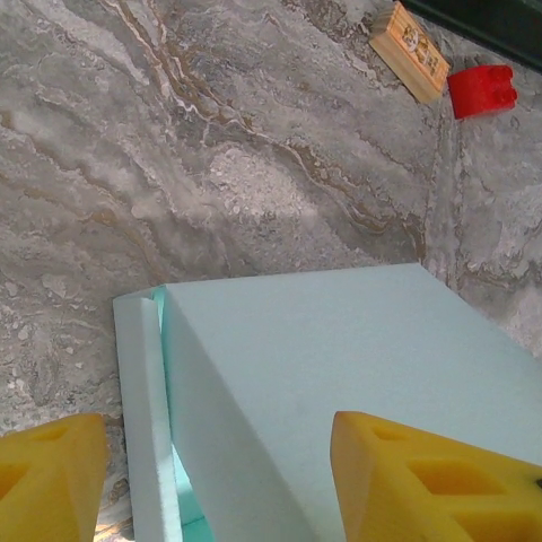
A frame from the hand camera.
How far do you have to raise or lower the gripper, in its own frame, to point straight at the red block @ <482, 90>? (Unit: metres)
0.053 m up
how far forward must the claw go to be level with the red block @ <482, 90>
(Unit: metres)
0.270 m
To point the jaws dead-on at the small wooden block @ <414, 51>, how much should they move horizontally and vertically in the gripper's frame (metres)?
0.125 m right, then 0.078 m up
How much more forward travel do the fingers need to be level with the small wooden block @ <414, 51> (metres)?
0.244 m
